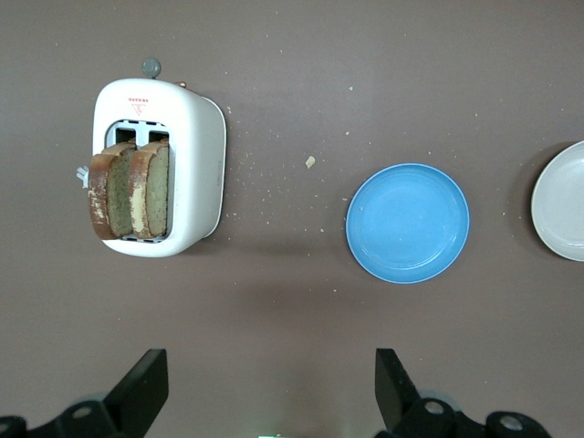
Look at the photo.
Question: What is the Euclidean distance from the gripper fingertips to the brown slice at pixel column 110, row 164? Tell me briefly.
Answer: Approximately 12.2 inches.

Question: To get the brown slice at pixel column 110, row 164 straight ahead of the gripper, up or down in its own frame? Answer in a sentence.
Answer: It's up.

